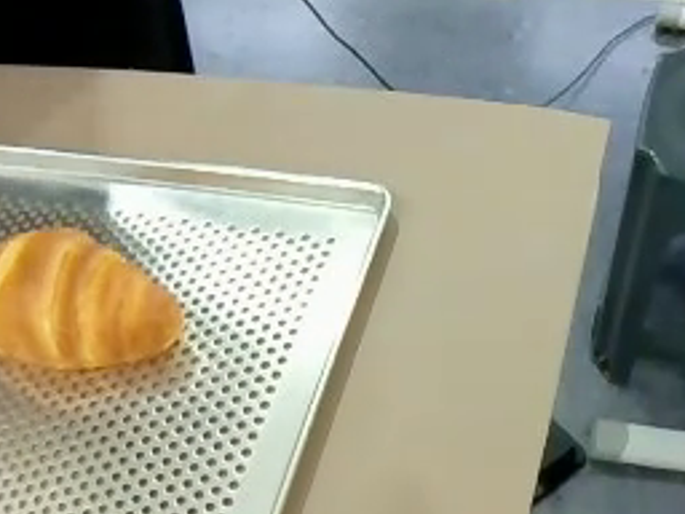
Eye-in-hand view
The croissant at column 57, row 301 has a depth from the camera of 17.4 inches.
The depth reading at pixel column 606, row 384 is 55.5 inches.
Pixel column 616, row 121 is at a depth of 68.8 inches.
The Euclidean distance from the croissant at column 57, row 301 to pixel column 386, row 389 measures 6.3 inches.
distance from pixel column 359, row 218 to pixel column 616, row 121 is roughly 53.9 inches
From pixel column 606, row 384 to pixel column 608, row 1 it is 37.4 inches.
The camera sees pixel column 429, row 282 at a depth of 18.2 inches.
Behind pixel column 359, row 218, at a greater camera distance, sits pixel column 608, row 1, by 58.2 inches.
